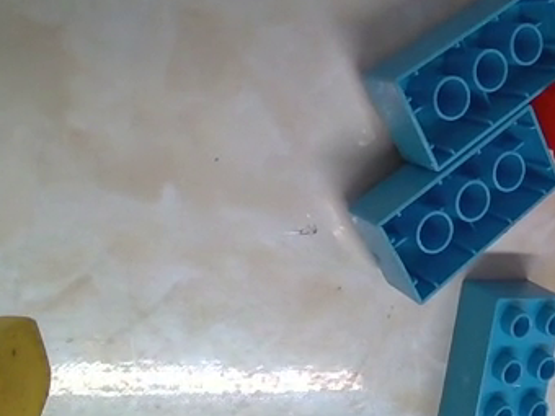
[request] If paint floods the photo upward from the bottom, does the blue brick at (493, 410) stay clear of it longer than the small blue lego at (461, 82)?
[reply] no
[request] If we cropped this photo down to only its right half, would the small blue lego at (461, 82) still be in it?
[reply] yes
